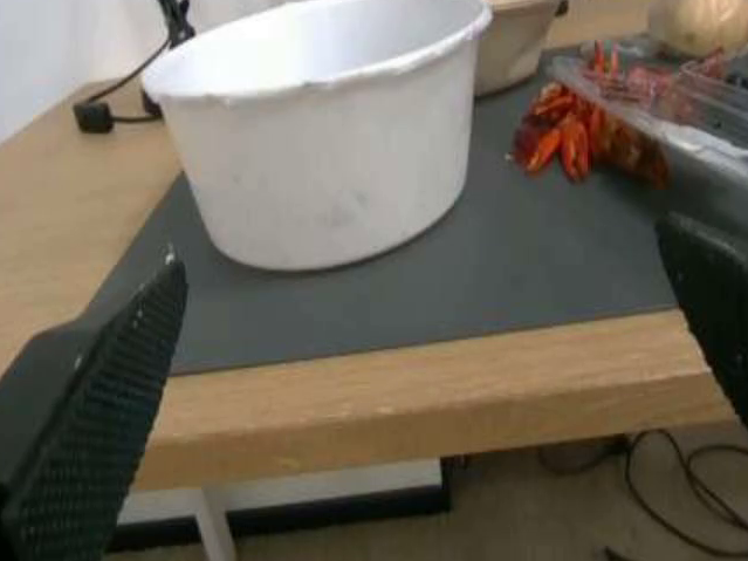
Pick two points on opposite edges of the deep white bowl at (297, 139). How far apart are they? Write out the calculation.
True size ~ 17.9 cm
Endpoints: (186, 177), (473, 82)
Apparent size = sqrt((473 - 186)**2 + (177 - 82)**2) = 302 px
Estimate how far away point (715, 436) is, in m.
1.156
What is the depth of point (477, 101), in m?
0.526
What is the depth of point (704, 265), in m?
0.103
